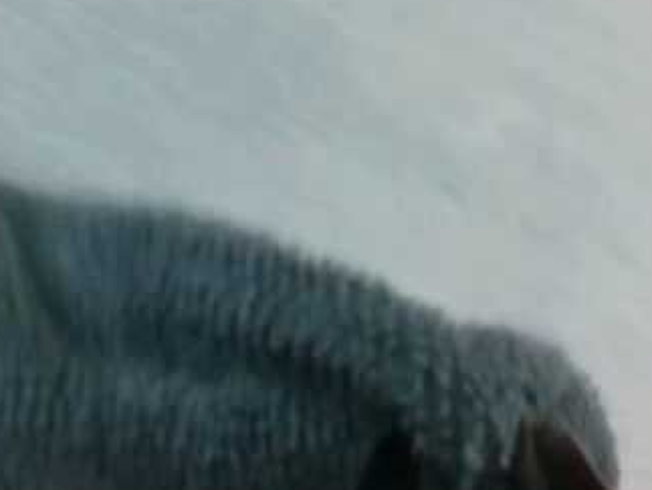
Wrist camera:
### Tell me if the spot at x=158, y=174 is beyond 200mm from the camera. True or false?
true

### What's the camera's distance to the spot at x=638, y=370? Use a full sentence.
In camera coordinates, the spot at x=638, y=370 has a depth of 473mm.

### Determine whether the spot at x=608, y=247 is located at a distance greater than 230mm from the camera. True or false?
true

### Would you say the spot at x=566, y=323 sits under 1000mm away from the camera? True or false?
true

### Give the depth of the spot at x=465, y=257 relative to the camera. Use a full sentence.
From the lens, the spot at x=465, y=257 is about 475mm away.

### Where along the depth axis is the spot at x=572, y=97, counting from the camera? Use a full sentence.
Looking through the camera, the spot at x=572, y=97 is about 517mm away.

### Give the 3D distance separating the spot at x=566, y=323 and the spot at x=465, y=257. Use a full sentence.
The real-world distance between the spot at x=566, y=323 and the spot at x=465, y=257 is approximately 47mm.

